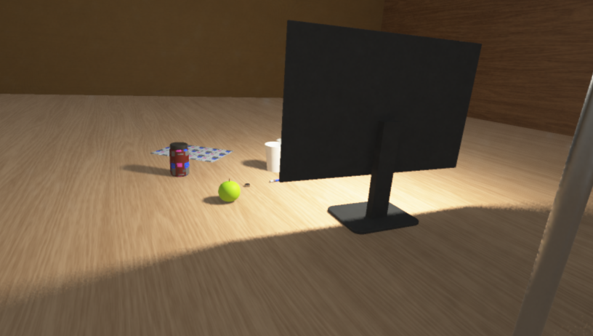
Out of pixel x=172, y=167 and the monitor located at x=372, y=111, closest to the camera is the monitor located at x=372, y=111.
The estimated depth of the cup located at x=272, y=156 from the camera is one thousand two hundred eighty-six millimetres.
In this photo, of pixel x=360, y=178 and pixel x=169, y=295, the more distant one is pixel x=360, y=178.
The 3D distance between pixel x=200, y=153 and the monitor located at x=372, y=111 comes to eight hundred ninety-seven millimetres.
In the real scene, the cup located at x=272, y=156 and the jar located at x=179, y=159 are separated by three hundred thirty-six millimetres, point to point.
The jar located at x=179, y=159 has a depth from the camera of one thousand one hundred sixty-nine millimetres.
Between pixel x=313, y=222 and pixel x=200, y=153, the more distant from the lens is pixel x=200, y=153.
